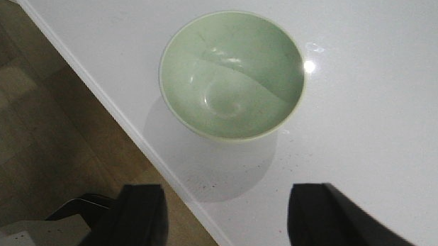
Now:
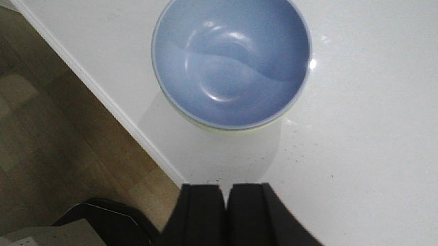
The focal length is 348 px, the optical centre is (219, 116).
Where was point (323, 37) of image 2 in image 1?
[320, 49]
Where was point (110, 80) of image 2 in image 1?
[112, 83]
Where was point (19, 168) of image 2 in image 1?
[15, 161]
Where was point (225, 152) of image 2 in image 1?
[221, 159]
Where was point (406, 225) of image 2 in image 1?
hidden
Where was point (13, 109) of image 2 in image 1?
[10, 102]
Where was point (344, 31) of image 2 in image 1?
[342, 44]
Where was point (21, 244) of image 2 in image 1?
[16, 238]
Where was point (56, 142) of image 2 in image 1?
[53, 137]
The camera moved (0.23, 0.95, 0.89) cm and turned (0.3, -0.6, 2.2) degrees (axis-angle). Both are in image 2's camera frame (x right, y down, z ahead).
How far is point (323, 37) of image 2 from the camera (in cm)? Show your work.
Same point in image 1: (320, 49)
Lens distortion: small
Without the rotation = (320, 49) rotated by (-0.3, 0.6, -2.2) degrees = (321, 47)
Disparity in y = 47 - 37 = 10 px
Pixels from centre = 47 - 116 = -69 px
Depth = (focal length * move down - pixels from centre * move ahead) / disparity = (348 * 0.95 - (-69) * 0.89) / 10 = (330.6 - (-61.41)) / 10 = 392.01 / 10 = 39.2 cm
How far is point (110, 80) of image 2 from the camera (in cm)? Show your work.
Same point in image 1: (112, 83)
Lens distortion: small
Without the rotation = (112, 83) rotated by (-0.3, 0.6, -2.2) degrees = (115, 89)
Disparity in y = 89 - 80 = 9 px, too small to triangulate
Depth by eye: about 36.7 cm
